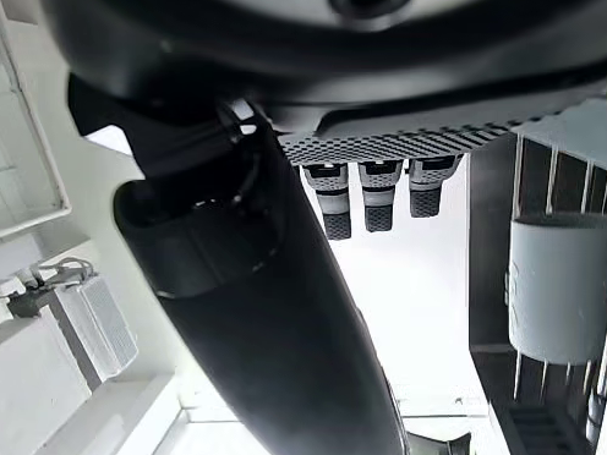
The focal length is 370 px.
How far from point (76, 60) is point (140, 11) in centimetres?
1.3

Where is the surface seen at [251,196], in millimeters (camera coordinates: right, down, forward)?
(-8, -5, 57)

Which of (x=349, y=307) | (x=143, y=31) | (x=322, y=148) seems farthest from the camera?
(x=322, y=148)

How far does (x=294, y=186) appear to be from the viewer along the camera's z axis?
0.206ft

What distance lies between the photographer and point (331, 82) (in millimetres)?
54

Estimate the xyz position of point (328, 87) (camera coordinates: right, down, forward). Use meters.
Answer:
(0.004, -0.020, 0.055)

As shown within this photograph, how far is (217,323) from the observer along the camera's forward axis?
0.061 meters

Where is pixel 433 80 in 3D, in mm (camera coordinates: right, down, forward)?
(19, -21, 54)

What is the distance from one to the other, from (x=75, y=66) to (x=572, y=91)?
0.236 feet

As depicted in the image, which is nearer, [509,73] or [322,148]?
[509,73]

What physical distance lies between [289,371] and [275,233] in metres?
0.026

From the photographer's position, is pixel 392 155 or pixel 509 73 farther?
pixel 392 155

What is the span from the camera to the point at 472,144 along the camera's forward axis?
0.086m

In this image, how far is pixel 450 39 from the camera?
5.0 centimetres

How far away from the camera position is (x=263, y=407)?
68 millimetres

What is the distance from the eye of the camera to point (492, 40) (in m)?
0.050

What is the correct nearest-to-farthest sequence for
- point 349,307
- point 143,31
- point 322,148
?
point 143,31 → point 349,307 → point 322,148

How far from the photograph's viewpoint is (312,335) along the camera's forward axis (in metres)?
0.063

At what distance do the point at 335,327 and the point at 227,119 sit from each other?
38 mm

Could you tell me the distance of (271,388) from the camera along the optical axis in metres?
0.066

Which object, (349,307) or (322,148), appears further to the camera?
(322,148)

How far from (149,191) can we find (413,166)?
11.6 cm
